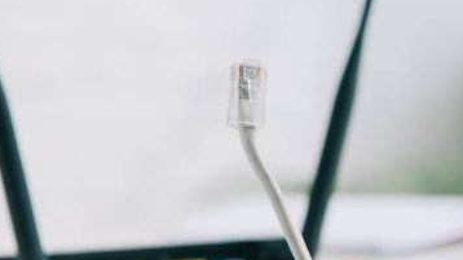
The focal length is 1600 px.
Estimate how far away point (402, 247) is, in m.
0.995
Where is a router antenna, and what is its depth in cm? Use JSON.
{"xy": [7, 157], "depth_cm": 74.1}
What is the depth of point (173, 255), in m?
0.784
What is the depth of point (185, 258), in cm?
78.6
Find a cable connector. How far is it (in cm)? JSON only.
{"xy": [247, 95], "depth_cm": 51.6}
